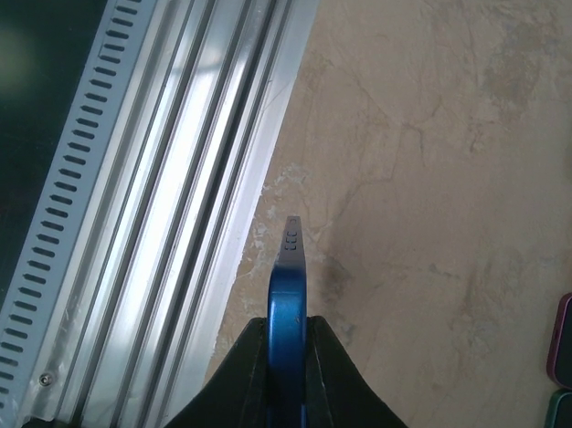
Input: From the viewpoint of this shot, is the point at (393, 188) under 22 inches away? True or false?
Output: true
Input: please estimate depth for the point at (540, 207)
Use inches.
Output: 11.0 inches
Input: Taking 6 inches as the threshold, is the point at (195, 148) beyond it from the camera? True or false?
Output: true
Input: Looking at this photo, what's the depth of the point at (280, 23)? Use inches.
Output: 11.6 inches
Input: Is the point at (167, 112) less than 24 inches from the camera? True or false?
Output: true
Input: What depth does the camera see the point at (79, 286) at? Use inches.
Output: 11.1 inches
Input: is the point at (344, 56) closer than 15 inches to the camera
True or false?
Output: true
